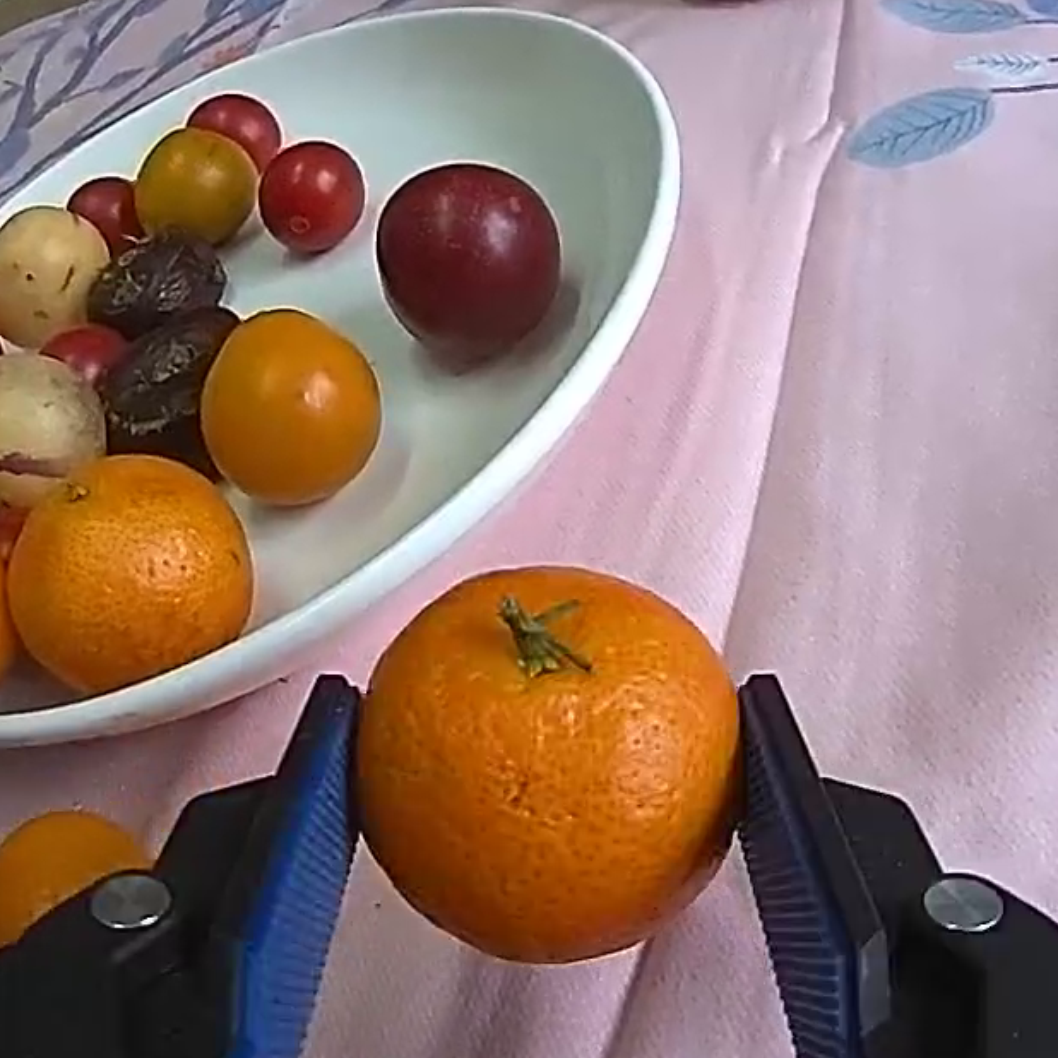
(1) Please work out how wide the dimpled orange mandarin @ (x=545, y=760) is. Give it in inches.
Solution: 1.6
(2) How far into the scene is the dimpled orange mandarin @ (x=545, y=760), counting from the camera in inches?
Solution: 3.9
